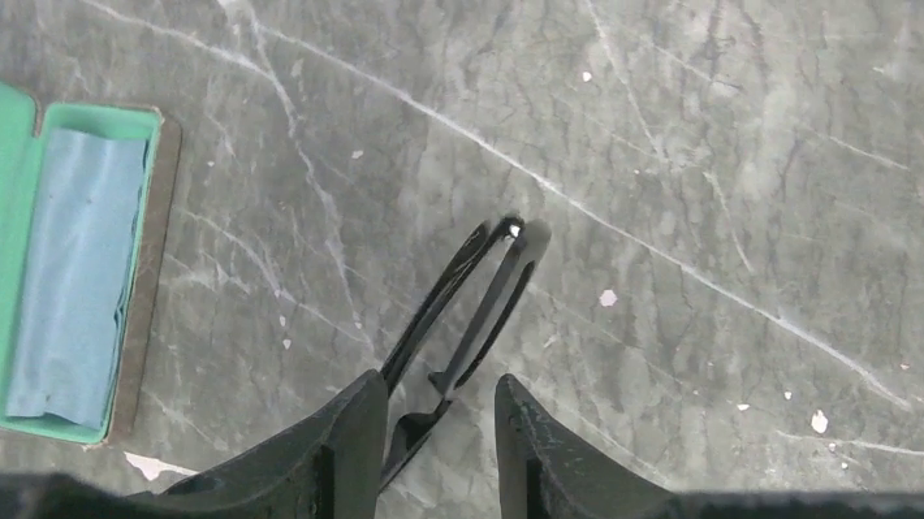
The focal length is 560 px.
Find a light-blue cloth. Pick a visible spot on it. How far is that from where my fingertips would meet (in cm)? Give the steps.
Where the fingertips would meet: at (438, 381), depth ≈ 14.9 cm
Light-blue cloth: at (93, 168), depth ≈ 27.3 cm
Ahead = object depth - fingertip depth = 27.3 - 14.9 = 12.4 cm
Right of the fingertips ≈ -17.5 cm
Down from the fingertips ≈ -9.0 cm
Straight-line distance = √(ahead² + right² + down²) = √(12.4² + (-17.5)² + (-9.0)²) = 23.3 cm
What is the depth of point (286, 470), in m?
0.082
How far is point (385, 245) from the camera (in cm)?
25.6
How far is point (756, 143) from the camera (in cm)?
23.1
